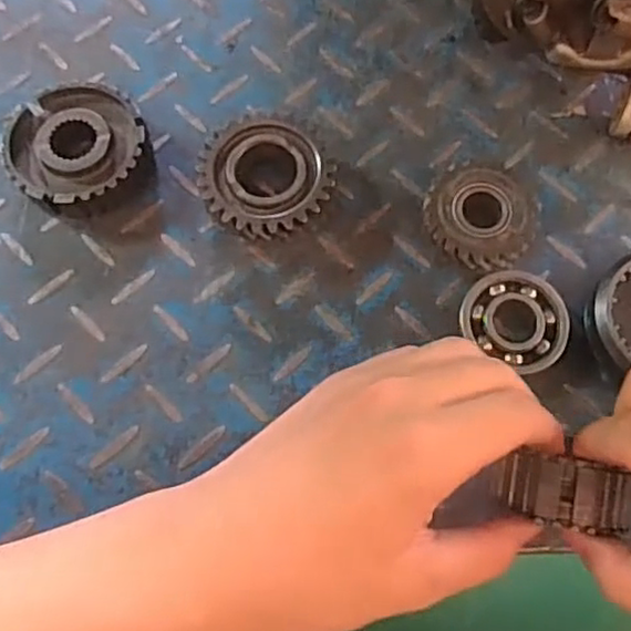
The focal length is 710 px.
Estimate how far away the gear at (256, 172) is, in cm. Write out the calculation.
Endpoints: (197, 180), (332, 180)
Actual size ≈ 6.9 cm
Size in the image = 332 − 197 = 135 px
Depth = focal length × actual size / size in the image = 710 × 6.9 / 135 = 36.3 cm
